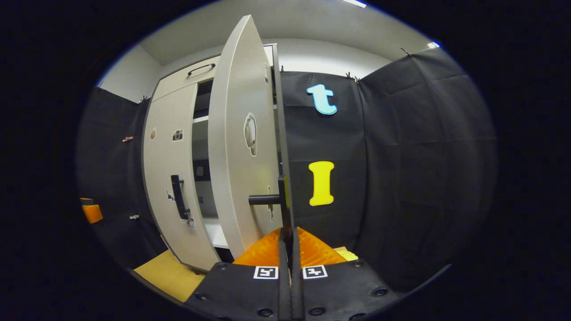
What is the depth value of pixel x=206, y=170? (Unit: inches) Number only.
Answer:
25.6
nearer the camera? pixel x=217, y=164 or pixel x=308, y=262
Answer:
pixel x=308, y=262
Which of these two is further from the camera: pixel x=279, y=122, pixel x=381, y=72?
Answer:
pixel x=381, y=72
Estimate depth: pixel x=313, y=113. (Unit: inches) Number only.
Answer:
35.4
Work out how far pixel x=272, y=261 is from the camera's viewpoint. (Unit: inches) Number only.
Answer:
2.9
